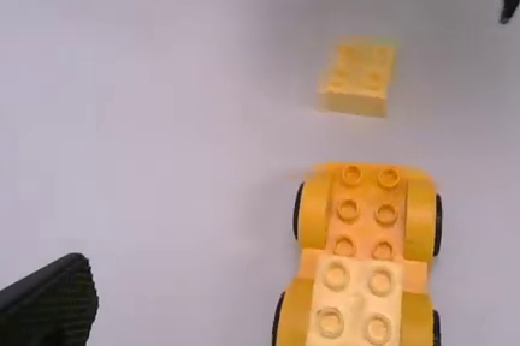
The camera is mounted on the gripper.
Need the vertical delta between the gripper's pointing axis and the pale yellow block near column 353, row 334 in end-effector coordinates. No need to be exact.
=> 7 cm down.
how much to nudge the hand left or right for the pale yellow block near column 353, row 334
No need to be exact.
=> 1 cm right.
Please report the distance between the fingertips and the loose block near column 358, row 76. No need to be exact.
=> 16 cm.
Suppose you drive the end effector forward by 2 cm. Would you still come up short of the pale yellow block near column 353, row 334? Yes or no?
=> Yes.
